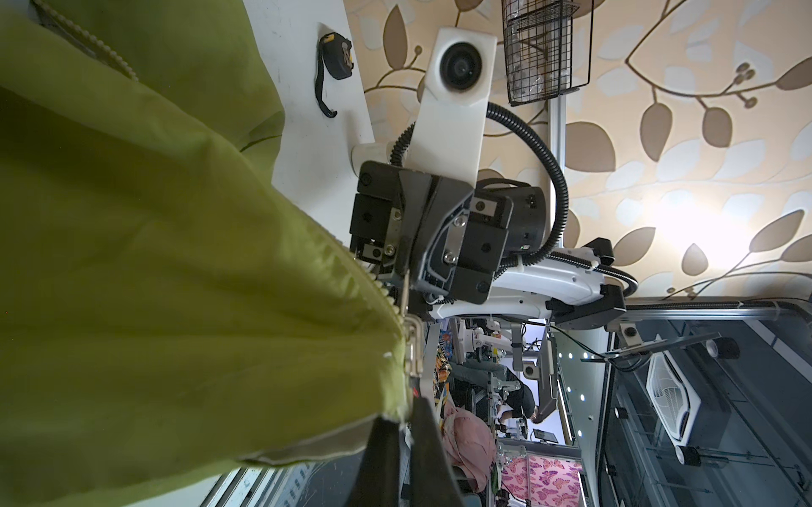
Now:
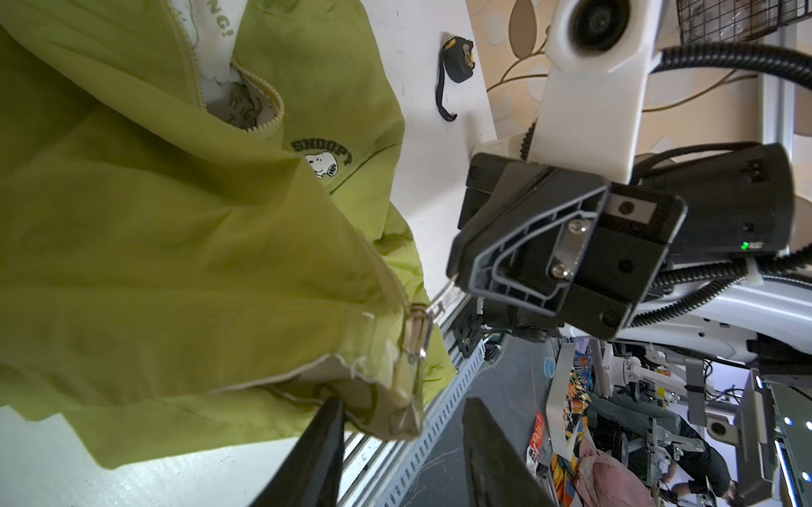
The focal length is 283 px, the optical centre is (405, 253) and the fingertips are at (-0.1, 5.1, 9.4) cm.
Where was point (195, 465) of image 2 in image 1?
out of view
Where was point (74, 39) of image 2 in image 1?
out of view
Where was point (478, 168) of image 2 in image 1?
[369, 175]
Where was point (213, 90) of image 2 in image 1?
out of view
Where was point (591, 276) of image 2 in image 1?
[467, 258]
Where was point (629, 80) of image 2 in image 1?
[477, 116]
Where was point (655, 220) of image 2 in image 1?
[497, 214]
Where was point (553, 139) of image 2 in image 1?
[428, 151]
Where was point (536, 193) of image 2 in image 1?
[437, 197]
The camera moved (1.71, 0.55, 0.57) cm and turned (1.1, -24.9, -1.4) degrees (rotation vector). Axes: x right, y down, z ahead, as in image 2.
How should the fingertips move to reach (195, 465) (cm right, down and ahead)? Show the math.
In image 1: out of view, so can't triangulate
Depth by eye ≈ 22.5 cm
Right of the camera ≈ -16.8 cm
Down from the camera ≈ 15.8 cm
From the fingertips = (right, down, depth) - fingertips = (-16.8, 15.8, 22.5) - (-0.1, 5.1, 9.4) = (-16.7, 10.7, 13.1) cm
Is that point where the fingertips would close? no
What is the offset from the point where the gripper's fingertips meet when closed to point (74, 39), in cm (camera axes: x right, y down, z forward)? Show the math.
In image 1: out of view, so can't triangulate
Depth by eye ≈ 16.0 cm
Right of the camera ≈ -18.8 cm
Down from the camera ≈ -11.3 cm
From the fingertips = (right, down, depth) - fingertips = (-18.8, -11.3, 16.0) - (-0.1, 5.1, 9.4) = (-18.7, -16.4, 6.6) cm
Is that point where the fingertips would close? no
